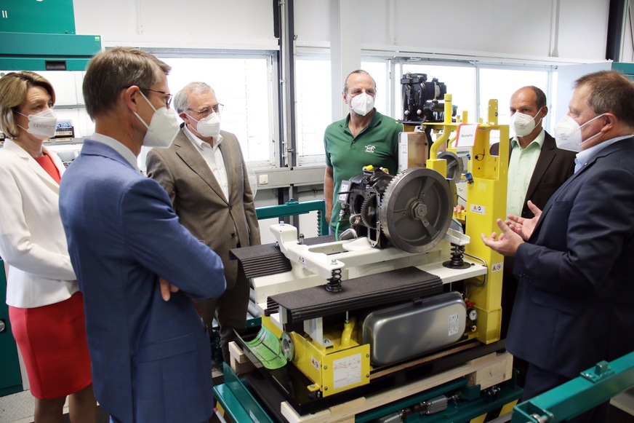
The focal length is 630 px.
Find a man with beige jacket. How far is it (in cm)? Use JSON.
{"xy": [209, 198], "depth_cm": 266.8}
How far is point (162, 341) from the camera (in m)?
1.668
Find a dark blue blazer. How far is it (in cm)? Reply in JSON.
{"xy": [129, 290], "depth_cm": 163.2}
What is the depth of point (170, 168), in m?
2.597
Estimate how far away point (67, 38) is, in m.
2.933
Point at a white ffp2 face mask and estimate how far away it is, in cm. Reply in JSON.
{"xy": [160, 127], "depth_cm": 175.4}
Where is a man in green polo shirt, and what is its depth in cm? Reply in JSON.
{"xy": [357, 143], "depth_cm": 318.4}
